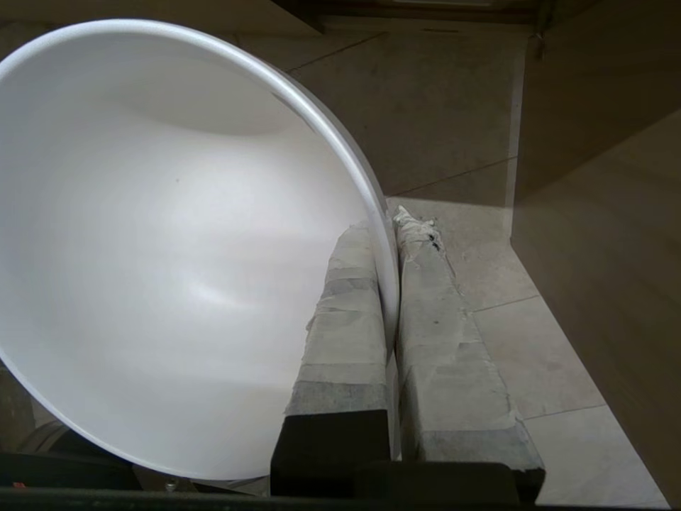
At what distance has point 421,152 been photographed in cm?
105.3

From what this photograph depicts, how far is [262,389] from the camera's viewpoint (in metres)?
0.162

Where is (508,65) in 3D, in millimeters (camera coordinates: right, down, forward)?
(357, -405, 972)

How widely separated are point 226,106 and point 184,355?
8.7 centimetres

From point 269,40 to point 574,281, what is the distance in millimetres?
826

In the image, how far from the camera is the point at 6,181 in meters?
0.123

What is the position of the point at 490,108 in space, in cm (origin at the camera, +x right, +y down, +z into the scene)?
(32.8, -32.3, 100.1)

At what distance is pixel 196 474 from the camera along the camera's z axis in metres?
0.139

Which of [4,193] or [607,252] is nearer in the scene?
[4,193]

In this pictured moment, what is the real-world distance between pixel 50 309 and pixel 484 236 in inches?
40.80

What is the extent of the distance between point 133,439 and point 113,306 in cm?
4.4

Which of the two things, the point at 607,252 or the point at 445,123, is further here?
the point at 445,123

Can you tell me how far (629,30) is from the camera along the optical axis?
45.8 cm

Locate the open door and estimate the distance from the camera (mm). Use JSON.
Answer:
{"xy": [672, 249], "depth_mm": 369}

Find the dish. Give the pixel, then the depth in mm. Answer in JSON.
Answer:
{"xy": [161, 249], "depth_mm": 164}

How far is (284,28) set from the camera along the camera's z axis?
85.7 centimetres

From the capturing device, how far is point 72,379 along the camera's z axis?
142mm

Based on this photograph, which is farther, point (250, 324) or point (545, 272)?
point (545, 272)

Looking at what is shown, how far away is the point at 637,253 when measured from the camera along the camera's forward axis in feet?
1.410
